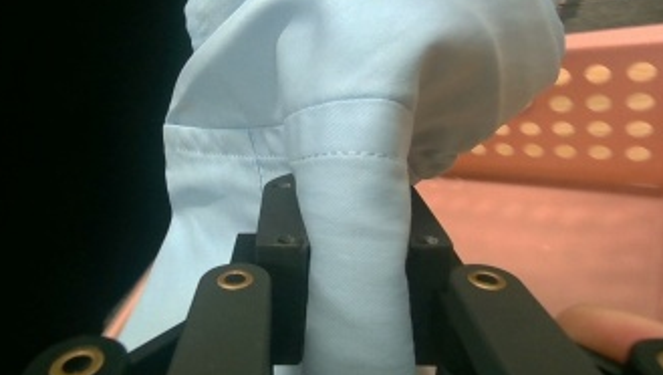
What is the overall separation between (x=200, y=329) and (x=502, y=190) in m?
0.231

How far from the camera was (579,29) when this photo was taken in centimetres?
133.1

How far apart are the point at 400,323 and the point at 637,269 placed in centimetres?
17.7

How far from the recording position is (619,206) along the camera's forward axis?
0.223 meters

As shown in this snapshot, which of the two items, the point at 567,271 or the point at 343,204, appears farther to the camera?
the point at 567,271

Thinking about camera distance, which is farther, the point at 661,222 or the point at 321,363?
the point at 661,222

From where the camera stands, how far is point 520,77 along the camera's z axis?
95 mm

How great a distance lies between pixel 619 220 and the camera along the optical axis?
0.219 metres

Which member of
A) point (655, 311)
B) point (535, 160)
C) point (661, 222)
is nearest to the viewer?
point (655, 311)

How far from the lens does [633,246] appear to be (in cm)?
20.8

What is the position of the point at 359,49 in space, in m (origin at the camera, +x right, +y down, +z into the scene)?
(0.005, -0.025, 0.081)

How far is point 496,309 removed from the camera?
0.066m

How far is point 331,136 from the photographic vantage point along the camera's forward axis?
3.19 inches

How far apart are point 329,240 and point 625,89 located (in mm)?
178

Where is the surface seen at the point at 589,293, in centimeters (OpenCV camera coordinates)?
(11.5, 4.7, 20.4)

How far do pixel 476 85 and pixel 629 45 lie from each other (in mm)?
133

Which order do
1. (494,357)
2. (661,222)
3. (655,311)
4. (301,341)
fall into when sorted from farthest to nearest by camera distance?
(661,222) → (655,311) → (301,341) → (494,357)

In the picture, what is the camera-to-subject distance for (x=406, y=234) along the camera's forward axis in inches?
3.14

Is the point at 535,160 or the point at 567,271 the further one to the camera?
the point at 535,160

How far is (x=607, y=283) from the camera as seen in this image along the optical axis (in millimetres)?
204

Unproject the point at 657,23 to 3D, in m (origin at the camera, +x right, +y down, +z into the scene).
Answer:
(0.864, -0.437, 1.218)

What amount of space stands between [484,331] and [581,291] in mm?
173

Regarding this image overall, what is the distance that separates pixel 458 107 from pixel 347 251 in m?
0.040
